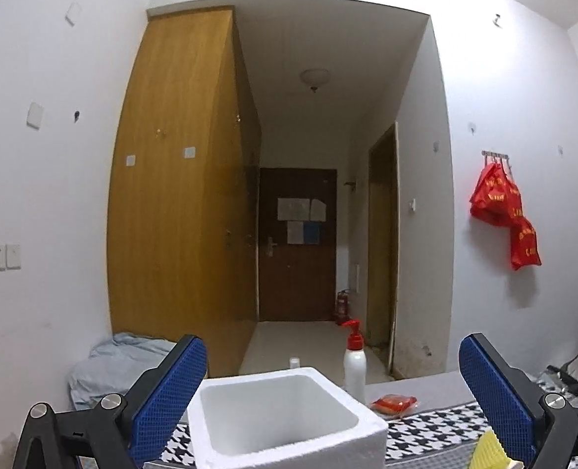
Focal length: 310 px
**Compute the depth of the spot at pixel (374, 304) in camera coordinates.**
9.5 ft.

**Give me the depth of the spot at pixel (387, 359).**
7.9 ft.

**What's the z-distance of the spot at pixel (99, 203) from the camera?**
4.7 ft.

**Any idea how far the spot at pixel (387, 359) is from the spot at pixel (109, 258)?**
7.5 ft.

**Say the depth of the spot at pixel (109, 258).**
4.9 ft.

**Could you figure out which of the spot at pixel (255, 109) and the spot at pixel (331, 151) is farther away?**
The spot at pixel (331, 151).

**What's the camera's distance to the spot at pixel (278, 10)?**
5.3 ft.

